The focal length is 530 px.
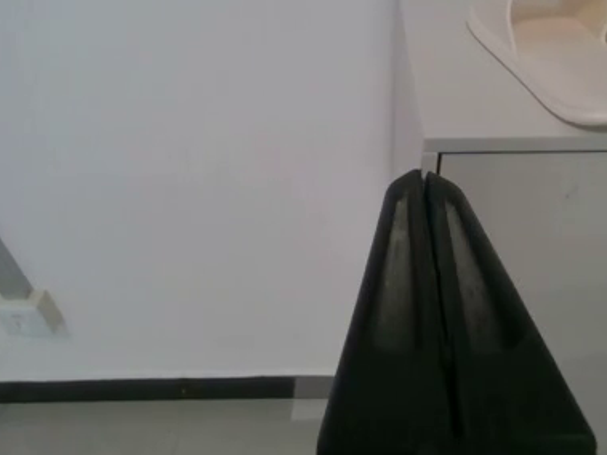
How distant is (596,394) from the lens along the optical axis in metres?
0.387

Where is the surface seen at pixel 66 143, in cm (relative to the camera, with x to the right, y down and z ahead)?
(-23.4, -8.5, 55.6)

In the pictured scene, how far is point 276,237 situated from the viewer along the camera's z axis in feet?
2.013

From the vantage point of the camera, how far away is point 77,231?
631 mm

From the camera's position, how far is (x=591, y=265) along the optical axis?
0.287m

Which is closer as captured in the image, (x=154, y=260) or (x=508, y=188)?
(x=508, y=188)

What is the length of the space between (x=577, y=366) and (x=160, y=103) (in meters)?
0.431

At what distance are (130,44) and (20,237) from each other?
291 mm

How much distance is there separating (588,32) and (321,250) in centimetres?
39.4

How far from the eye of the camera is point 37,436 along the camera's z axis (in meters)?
0.833

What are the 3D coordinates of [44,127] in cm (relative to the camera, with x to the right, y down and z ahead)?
(-25.1, -9.9, 54.6)

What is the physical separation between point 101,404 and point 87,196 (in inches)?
15.88

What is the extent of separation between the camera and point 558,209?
26.1 centimetres

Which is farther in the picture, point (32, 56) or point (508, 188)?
point (32, 56)

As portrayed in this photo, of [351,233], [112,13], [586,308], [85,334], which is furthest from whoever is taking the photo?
[85,334]

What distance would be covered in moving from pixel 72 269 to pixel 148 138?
22.4 centimetres

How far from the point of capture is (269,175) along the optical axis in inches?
22.07

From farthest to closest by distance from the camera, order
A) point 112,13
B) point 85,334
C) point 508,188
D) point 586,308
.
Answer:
1. point 85,334
2. point 112,13
3. point 586,308
4. point 508,188

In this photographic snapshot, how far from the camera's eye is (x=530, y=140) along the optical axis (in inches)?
9.26

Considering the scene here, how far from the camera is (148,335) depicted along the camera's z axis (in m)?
0.749

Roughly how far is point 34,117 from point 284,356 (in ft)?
1.425

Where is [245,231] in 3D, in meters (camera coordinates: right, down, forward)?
(-0.064, 0.004, 0.612)

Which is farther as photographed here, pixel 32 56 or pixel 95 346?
pixel 95 346
